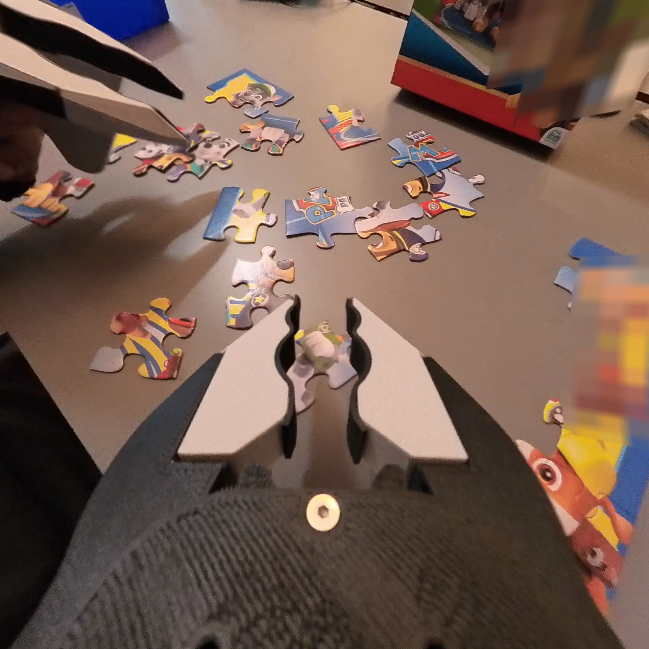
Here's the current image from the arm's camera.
From this vantage point, how far off is point column 175, row 329?
Answer:
Roughly 190mm
From this vantage point, how far off is point column 493, row 414?
Answer:
Roughly 164mm
From this vantage point, how far off is point column 625, row 629?
Answer:
Roughly 124mm
From this vantage point, how far off is point column 510, row 242?
Answer:
Roughly 219mm
